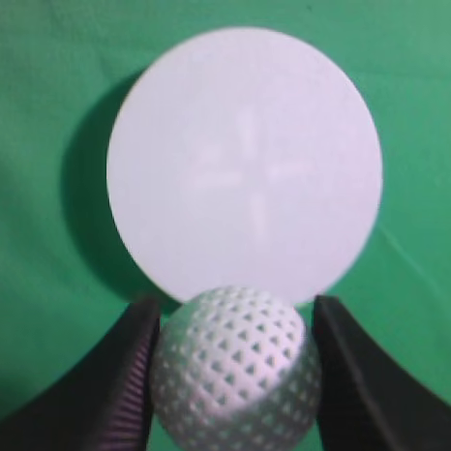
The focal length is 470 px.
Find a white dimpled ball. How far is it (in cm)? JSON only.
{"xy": [235, 372], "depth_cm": 9.0}
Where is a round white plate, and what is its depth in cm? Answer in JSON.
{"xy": [245, 158], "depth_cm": 20.2}
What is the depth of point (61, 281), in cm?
20.7
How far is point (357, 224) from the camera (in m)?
0.21
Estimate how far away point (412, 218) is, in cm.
21.4
